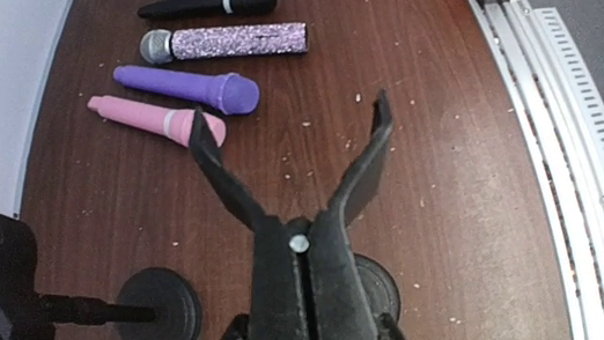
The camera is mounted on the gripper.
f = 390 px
Is the pink microphone seen at <170, 123> right of the claw? (Y/N)
=> N.
Which way do you shift the gripper sideways to narrow the gap between it and the clip stand seen at <156, 313>?
=> Left.
On screen, is the pink microphone seen at <170, 123> positioned down or up compared with the clip stand seen at <156, 313>?
=> Up.
